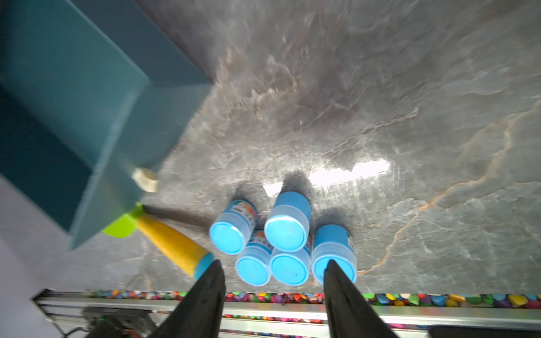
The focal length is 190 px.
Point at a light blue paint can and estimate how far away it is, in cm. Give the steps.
Position in the image: (333, 241)
Endpoints: (312, 254), (354, 253)
Size in the image = sqrt((354 - 312)^2 + (254 - 253)^2) = 42 px
Real size: about 3.1 cm
Depth = focal length * real size / size in the image = 190 * 3.1 / 42 = 14.0 cm
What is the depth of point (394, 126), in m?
0.128
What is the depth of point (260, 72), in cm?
14.0
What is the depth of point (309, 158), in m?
0.153
